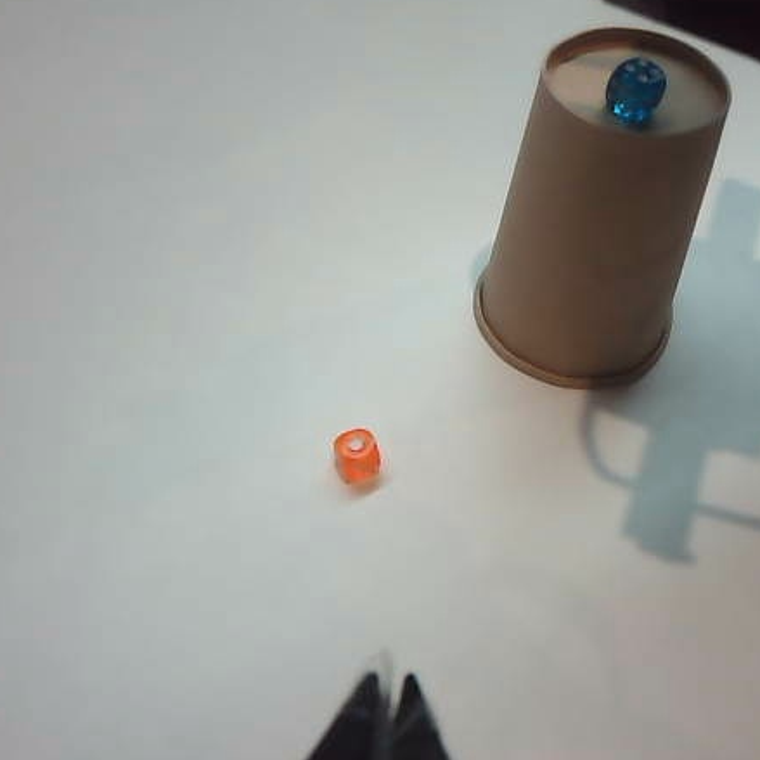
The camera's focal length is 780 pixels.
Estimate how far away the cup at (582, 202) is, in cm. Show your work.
True size ≈ 5.7 cm
Endpoints: (510, 183), (692, 232)
Apparent size = √((692 - 510)² + (232 - 183)²) = 188 px
Depth = focal length × true size / apparent size = 780 × 5.7 / 188 = 23.6 cm
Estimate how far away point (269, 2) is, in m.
0.400
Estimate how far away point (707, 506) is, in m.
0.246
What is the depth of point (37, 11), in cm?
37.8
